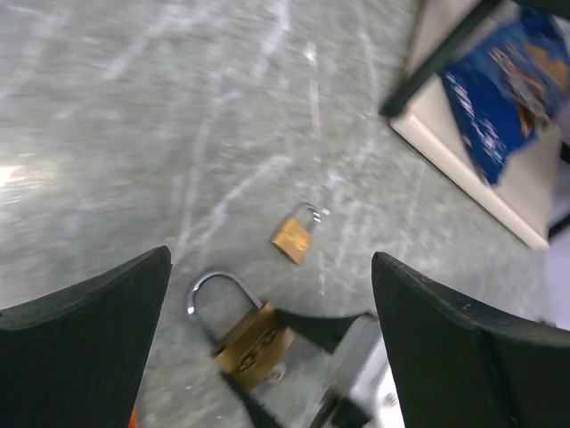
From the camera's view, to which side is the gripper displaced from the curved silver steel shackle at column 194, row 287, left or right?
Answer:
right
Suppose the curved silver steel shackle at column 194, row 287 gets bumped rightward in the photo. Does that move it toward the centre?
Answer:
yes
